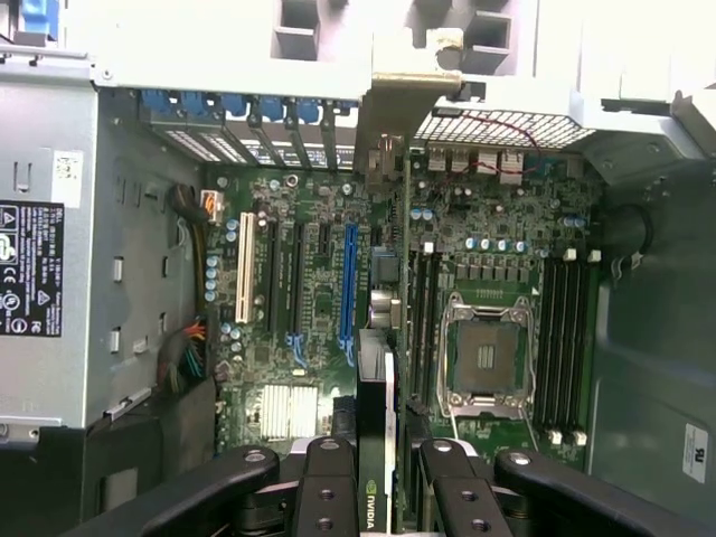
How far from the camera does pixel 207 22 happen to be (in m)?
0.372

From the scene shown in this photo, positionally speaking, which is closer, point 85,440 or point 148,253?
point 85,440

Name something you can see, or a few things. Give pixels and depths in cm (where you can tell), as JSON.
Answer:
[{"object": "gpu", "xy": [376, 420], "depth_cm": 12.5}, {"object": "pale metal end bracket", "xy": [408, 101]}, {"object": "processor socket", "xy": [488, 359], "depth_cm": 36.2}, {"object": "motherboard", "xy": [313, 323], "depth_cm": 35.8}]

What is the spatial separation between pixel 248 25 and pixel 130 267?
246mm

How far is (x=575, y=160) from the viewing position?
0.333m

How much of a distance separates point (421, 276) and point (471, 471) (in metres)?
0.265

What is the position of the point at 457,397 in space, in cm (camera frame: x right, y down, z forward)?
(8.2, 10.1, 35.9)

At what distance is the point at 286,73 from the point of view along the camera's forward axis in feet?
0.666

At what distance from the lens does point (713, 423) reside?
0.800ft

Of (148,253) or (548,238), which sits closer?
(148,253)

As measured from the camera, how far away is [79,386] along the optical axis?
0.690 feet

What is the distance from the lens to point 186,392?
289 mm

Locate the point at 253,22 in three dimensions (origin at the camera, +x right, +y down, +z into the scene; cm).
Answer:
(-8.8, -21.4, 37.3)

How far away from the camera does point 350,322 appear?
354 mm

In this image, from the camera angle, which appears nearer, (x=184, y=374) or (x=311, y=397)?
(x=184, y=374)

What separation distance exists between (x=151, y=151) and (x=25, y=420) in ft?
0.521

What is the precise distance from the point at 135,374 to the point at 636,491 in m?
0.342

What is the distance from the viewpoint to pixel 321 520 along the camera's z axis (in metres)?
0.075
